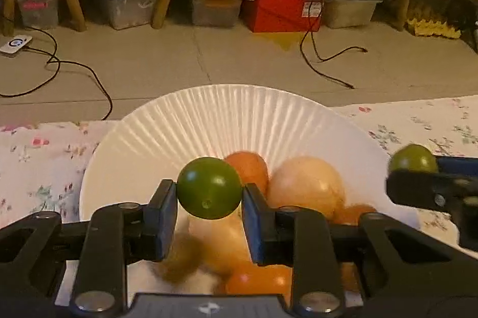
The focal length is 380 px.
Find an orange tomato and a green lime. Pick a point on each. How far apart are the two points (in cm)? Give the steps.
Orange tomato: at (252, 169), depth ≈ 23.7 cm
Green lime: at (209, 188), depth ≈ 14.9 cm
Gap across the image ≈ 2.8 cm
Depth gap = 23.7 - 14.9 = 8.8 cm
Straight-line distance = √(gap across the image² + depth gap²) = √(2.8² + 8.8²) = 9.2 cm
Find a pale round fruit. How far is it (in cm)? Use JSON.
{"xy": [312, 183], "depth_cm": 22.3}
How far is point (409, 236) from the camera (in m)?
0.081
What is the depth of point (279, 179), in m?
0.232
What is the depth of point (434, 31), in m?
1.274
